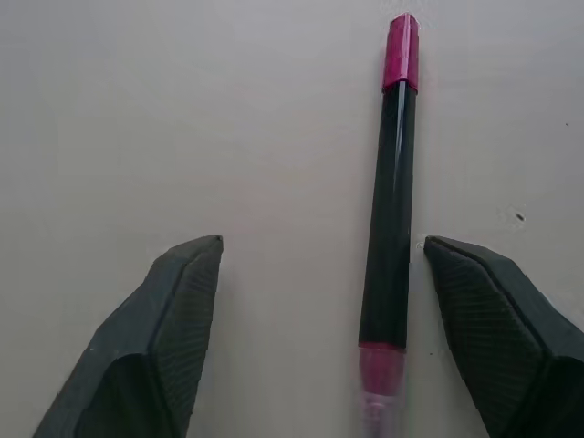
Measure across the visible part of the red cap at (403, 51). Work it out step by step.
Physical size ≈ 1.0 cm
Endpoints: (386, 51), (418, 52)
Apparent size = √((418 - 386)² + (52 - 51)²) = 32 px
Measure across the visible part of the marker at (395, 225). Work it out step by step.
Physical size ≈ 1.1 cm
Endpoints: (371, 225), (411, 226)
Apparent size = √((411 - 371)² + (226 - 225)²) = 40 px
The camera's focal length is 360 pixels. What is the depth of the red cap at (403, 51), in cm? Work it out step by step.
Depth = focal length · physical size / apparent size = 360 · 1.0 / 32 = 11.2 cm
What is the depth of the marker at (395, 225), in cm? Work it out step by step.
Depth = focal length · physical size / apparent size = 360 · 1.1 / 40 = 9.9 cm
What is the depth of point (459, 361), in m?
0.081
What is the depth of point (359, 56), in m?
0.127
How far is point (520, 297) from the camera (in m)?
0.066
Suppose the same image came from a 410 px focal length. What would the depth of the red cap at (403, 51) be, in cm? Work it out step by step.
Depth = focal length · physical size / apparent size = 410 · 1.0 / 32 = 12.8 cm
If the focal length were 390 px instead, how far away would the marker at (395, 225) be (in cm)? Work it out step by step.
Depth = focal length · physical size / apparent size = 390 · 1.1 / 40 = 10.7 cm
